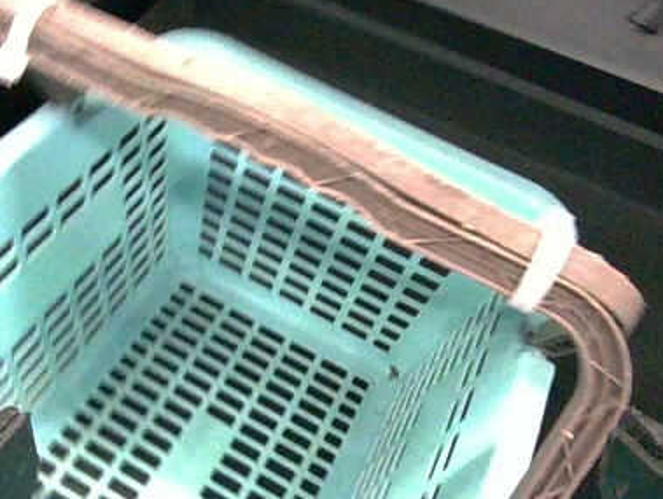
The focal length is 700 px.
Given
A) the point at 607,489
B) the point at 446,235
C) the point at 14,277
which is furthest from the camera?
the point at 14,277

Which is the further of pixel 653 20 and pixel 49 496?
pixel 653 20

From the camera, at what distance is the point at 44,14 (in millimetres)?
243

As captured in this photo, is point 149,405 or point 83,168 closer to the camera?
point 83,168

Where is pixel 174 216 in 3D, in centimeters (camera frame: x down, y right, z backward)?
(-2.6, -12.1, -53.0)

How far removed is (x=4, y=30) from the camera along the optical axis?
248 mm

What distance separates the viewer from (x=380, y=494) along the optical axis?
406 millimetres

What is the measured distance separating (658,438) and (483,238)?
12.3cm

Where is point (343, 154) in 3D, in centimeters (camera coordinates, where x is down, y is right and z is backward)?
(-2.8, 0.3, -21.4)

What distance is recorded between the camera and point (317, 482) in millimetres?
472

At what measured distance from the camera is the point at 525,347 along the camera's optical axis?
34.8 cm

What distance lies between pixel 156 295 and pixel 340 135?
35.5 centimetres

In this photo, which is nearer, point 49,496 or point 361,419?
point 49,496

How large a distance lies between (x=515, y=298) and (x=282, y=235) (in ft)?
1.04

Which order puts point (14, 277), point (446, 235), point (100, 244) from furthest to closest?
point (100, 244) > point (14, 277) > point (446, 235)

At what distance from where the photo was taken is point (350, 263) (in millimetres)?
515

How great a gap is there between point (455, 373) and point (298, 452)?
0.14 m

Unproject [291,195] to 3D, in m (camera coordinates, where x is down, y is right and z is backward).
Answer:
(-0.038, -0.029, -0.497)

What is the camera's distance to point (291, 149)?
0.22 metres

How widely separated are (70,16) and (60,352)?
267 mm

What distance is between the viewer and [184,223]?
536mm

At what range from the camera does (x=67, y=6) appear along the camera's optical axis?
0.25 meters

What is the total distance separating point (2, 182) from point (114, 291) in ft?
0.58
